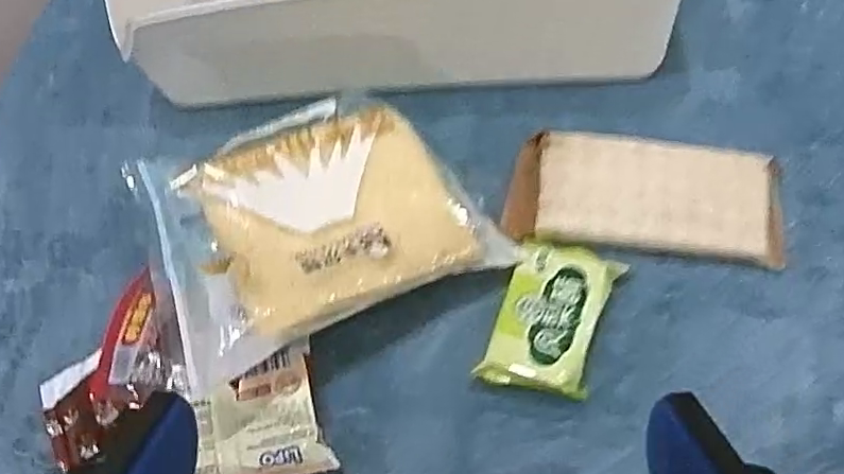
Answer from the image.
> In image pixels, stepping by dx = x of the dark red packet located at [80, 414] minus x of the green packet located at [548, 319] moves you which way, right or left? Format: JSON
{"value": "left"}
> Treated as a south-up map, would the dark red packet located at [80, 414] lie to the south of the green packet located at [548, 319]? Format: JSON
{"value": "no"}
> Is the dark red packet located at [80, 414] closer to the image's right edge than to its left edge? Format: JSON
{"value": "no"}
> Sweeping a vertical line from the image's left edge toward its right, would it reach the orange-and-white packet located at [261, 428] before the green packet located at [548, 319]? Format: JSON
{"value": "yes"}
